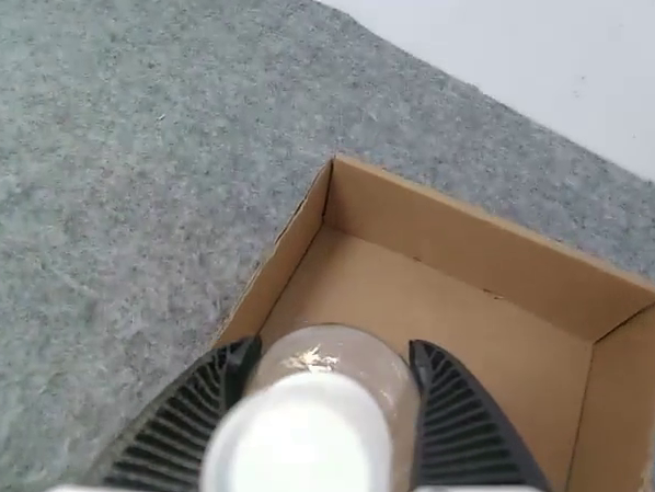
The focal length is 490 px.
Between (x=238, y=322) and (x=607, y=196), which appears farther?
(x=607, y=196)

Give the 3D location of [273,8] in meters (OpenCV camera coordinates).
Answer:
(-0.039, -0.171, 0.359)

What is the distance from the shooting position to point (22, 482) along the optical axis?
193 millimetres

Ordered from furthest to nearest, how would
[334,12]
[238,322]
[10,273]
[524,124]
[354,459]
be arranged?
1. [334,12]
2. [524,124]
3. [10,273]
4. [238,322]
5. [354,459]

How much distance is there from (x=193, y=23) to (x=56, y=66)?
0.302ft

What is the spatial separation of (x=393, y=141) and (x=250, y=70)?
0.10 m

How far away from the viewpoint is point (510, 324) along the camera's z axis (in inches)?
9.70

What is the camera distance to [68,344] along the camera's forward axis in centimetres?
22.2

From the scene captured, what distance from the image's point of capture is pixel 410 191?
0.732 ft

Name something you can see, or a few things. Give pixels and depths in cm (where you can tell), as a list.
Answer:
- cardboard box (490, 258): 23.3 cm
- clear bottle (329, 368)

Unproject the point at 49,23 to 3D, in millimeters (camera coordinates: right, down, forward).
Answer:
(-182, -146, 330)

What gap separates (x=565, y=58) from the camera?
29.0cm

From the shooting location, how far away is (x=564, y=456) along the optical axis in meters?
0.22

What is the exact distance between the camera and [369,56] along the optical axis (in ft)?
1.12

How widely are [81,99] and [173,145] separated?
66mm

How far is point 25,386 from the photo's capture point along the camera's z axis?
0.694ft

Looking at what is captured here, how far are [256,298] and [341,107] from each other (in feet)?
0.51

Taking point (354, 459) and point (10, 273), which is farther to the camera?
point (10, 273)
